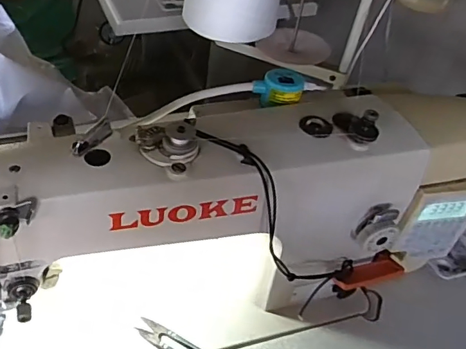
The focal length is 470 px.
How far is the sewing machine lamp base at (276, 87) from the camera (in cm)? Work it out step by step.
Endpoints: (253, 89), (305, 88)
Real span ≈ 5.4 cm
Span in the image = √((305 − 253)² + (89 − 88)²) = 52 px
Distance from the camera = focal length × real span / span in the image = 470 × 5.4 / 52 = 48.8 cm
